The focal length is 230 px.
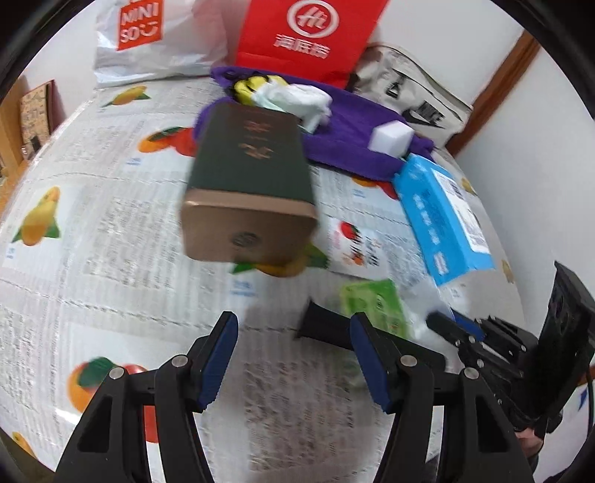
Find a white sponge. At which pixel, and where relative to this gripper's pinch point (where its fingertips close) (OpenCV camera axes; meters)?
[392, 138], offset (0.126, -0.187, 0.110)

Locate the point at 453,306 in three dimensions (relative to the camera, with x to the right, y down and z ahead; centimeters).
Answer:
(19.0, 5.7, 21.8)

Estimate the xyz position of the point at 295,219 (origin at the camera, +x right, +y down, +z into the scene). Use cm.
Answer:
(0.1, -2.2, 12.7)

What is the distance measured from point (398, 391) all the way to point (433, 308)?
0.487 feet

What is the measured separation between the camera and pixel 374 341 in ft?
0.290

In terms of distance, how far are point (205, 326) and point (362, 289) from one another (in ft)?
0.364

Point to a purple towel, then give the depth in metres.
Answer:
(350, 130), 0.310 metres

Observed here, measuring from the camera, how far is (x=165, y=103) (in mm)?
226

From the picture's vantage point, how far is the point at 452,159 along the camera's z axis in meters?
0.505

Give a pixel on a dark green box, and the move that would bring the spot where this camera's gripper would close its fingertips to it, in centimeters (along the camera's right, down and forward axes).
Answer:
(249,178), offset (-2.4, -7.9, -1.0)

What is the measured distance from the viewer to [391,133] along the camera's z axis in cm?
24.4

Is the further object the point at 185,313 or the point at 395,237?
the point at 395,237

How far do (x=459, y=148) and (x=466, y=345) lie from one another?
783 mm

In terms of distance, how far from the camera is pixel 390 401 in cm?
6.0

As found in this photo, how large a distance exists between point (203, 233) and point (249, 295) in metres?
0.055

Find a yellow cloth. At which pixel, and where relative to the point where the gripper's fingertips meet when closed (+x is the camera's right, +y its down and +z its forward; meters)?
[253, 86], offset (-0.054, -0.268, 0.110)

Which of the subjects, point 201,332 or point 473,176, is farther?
point 473,176

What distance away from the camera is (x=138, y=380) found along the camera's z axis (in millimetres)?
63

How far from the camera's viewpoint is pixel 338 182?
9.64 inches

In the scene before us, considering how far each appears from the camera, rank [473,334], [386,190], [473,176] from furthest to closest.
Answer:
[473,176] > [386,190] > [473,334]

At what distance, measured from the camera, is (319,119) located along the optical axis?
0.240 m
